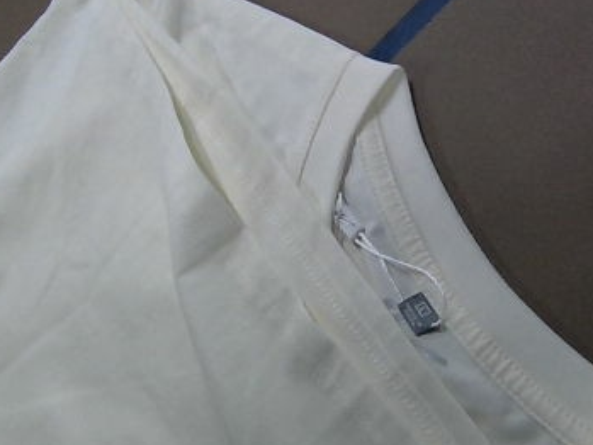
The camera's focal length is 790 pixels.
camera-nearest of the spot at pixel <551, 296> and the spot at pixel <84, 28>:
The spot at pixel <551, 296>.
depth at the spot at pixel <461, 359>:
28.2 centimetres.
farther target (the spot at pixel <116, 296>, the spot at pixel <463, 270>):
The spot at pixel <116, 296>.
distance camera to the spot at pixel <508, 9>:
29.7 centimetres.
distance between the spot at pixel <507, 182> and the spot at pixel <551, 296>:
4.5 centimetres.
